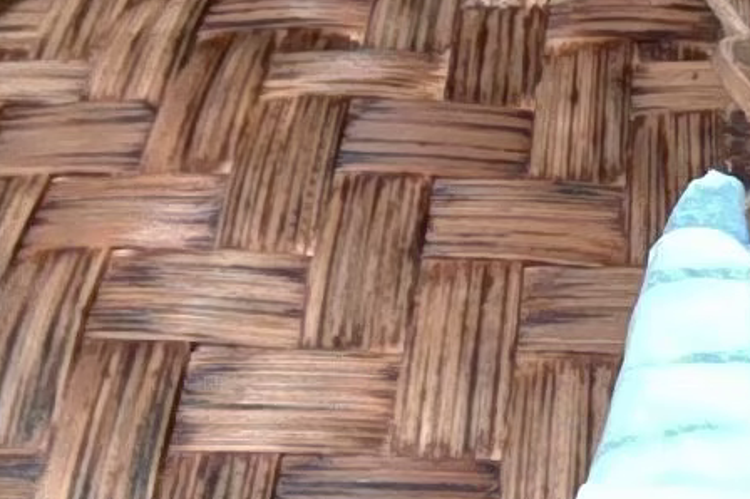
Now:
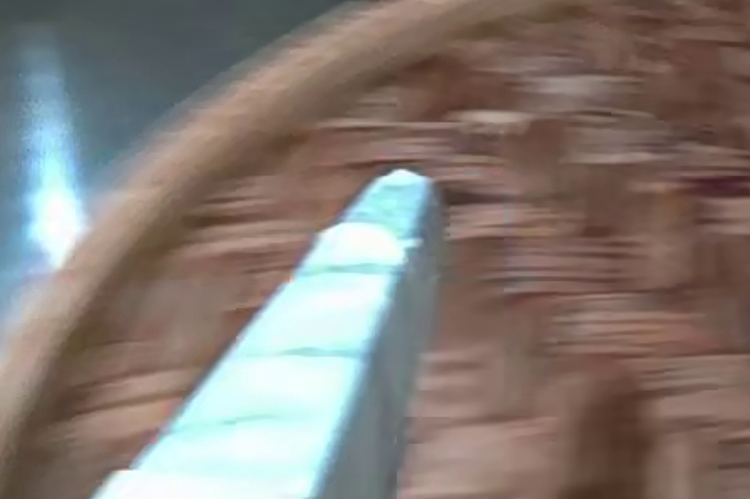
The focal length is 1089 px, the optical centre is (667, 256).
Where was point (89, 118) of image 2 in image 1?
hidden
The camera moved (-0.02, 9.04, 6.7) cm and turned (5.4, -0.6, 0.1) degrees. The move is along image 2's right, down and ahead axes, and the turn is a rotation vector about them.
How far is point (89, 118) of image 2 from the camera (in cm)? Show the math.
In image 1: hidden, so can't triangulate
Estimated depth ≈ 44.7 cm
